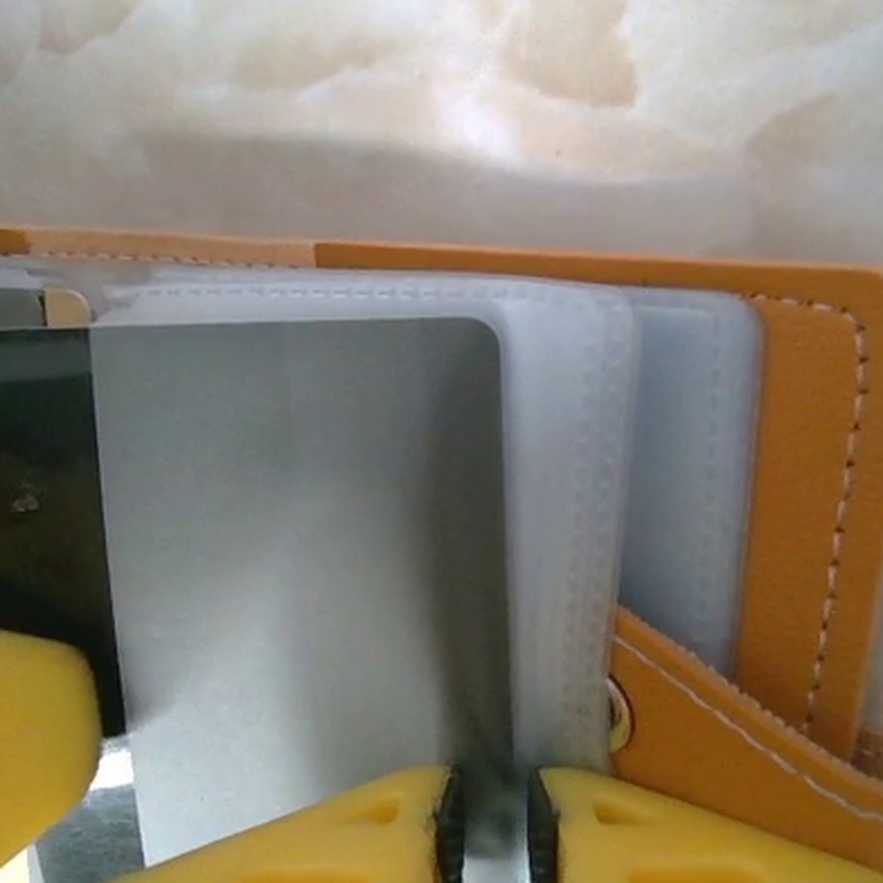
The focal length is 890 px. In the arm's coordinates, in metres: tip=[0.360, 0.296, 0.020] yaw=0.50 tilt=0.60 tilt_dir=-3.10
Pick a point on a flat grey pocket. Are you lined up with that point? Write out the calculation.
Flat grey pocket: at (305, 555)
Going straight down, the gripper lands at: (501, 808)
Gap right in the picture ~ -0.016 m
Gap up in the picture ~ 0.028 m
Picture right, in the arm's axes = (cos(yaw), sin(yaw)) = (cos(0.50), sin(0.50)) = (0.878, 0.479)
Picture up, in the arm's axes = (-sin(yaw), cos(yaw)) = (-0.479, 0.878)
Move = gap right * picture right + gap up * picture up = -0.016 * (0.878, 0.479) + 0.028 * (-0.479, 0.878) = (-0.027, 0.017) m
New position = tip + move = (0.360, 0.296) + (-0.027, 0.017) = (0.333, 0.313) m
Distance to move = sqrt((-0.027)**2 + 0.017**2) = 0.032 m
Lined up (within 0.02 m)? 0.032 >= 0.02, so no
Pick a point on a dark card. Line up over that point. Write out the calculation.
Dark card: at (19, 507)
Going straight down, the gripper lands at: (501, 808)
Gap right in the picture ~ -0.045 m
Gap up in the picture ~ 0.031 m
Picture right, in the arm's axes = (cos(yaw), sin(yaw)) = (cos(0.50), sin(0.50)) = (0.878, 0.479)
Picture up, in the arm's axes = (-sin(yaw), cos(yaw)) = (-0.479, 0.878)
Move = gap right * picture right + gap up * picture up = -0.045 * (0.878, 0.479) + 0.031 * (-0.479, 0.878) = (-0.054, 0.006) m
New position = tip + move = (0.360, 0.296) + (-0.054, 0.006) = (0.306, 0.302) m
Distance to move = sqrt((-0.054)**2 + 0.006**2) = 0.054 m
Lined up already (within 0.02 m)? 0.054 >= 0.02, so no
